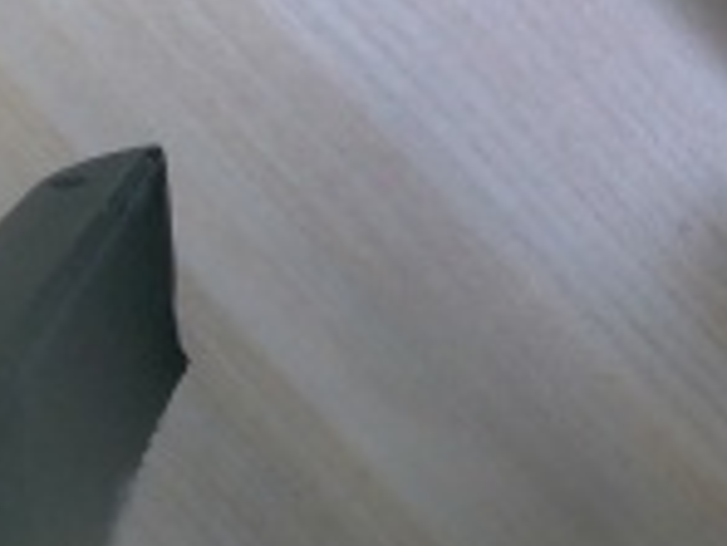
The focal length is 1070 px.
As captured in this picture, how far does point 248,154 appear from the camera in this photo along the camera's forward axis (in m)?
0.129

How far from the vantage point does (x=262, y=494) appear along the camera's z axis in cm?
12.8

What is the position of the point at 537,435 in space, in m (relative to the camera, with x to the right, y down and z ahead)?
(0.021, 0.019, 0.127)

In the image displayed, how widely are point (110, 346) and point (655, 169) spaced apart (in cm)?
7.1

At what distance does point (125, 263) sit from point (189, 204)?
0.043 meters

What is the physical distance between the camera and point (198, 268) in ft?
0.423

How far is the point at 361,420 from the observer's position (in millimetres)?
128

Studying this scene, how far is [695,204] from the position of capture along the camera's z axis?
12.6 centimetres

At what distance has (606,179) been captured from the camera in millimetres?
126

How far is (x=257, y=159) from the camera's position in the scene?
12.8 centimetres

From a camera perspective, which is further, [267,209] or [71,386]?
[267,209]

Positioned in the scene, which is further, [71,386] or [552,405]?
[552,405]

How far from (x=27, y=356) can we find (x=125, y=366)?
0.71 inches

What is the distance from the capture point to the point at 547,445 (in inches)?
4.98

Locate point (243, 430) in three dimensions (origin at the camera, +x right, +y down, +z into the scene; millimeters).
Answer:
(-14, 18, 128)

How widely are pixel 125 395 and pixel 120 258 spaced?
0.011 metres

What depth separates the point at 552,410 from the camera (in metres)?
0.126

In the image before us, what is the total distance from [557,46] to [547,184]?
0.055 ft

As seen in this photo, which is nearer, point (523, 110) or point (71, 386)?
point (71, 386)

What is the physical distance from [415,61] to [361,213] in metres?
0.020

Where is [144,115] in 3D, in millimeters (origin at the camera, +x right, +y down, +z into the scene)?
(-26, -19, 129)
